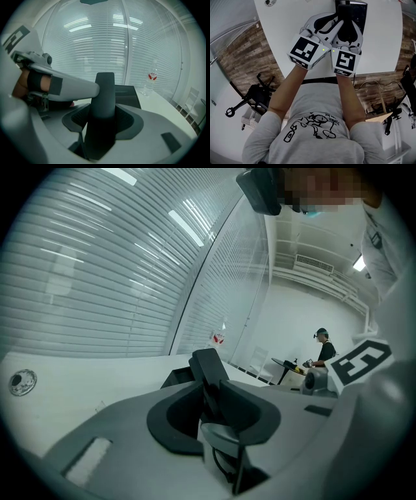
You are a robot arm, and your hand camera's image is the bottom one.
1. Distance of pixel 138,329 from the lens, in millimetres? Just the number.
268
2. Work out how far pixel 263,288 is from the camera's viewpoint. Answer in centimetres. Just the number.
158.7
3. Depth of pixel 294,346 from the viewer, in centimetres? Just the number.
186.4
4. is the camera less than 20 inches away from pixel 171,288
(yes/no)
Yes.
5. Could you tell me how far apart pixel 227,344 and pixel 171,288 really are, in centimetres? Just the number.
78.1
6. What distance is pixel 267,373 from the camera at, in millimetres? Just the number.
1714
